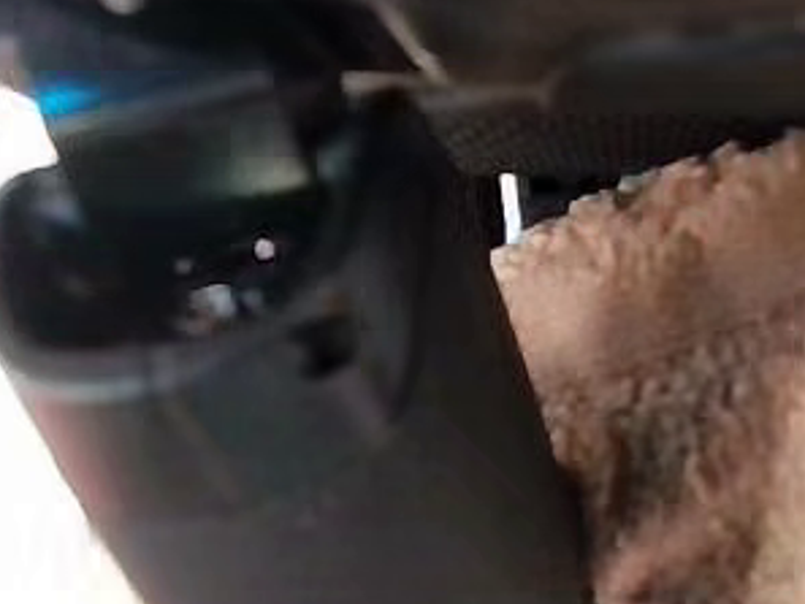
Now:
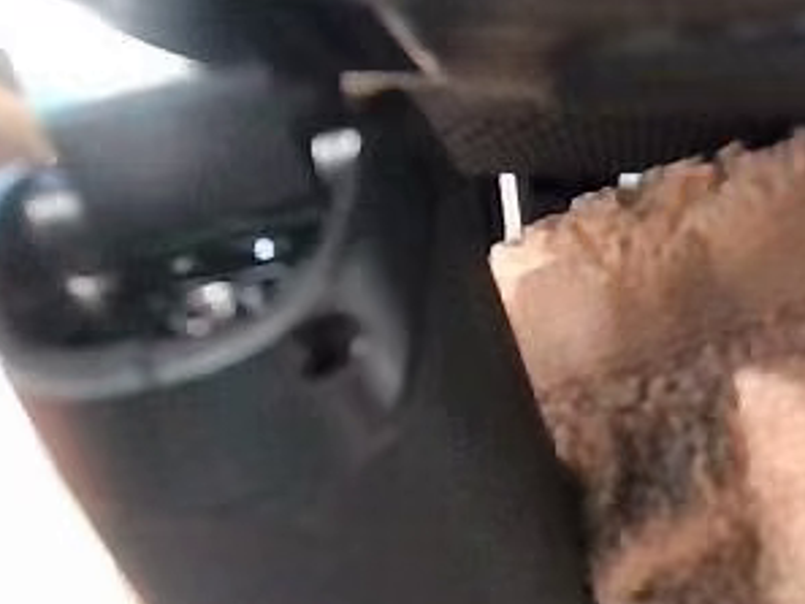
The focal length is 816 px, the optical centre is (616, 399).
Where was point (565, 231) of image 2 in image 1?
moved
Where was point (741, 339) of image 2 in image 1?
moved
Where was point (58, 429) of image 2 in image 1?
on the gripper
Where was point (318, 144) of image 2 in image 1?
moved
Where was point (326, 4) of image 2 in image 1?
on the gripper
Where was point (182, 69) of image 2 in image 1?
moved
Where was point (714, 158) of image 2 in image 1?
on the gripper
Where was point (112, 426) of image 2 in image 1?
on the gripper
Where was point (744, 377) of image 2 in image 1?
moved
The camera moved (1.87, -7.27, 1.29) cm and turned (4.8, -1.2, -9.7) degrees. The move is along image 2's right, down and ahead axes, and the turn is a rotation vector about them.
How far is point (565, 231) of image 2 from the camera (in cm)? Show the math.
Match in image 1: it moved, so can't triangulate
Estimated depth ≈ 8.3 cm
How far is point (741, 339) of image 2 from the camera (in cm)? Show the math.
Match in image 1: it moved, so can't triangulate
Estimated depth ≈ 7.5 cm
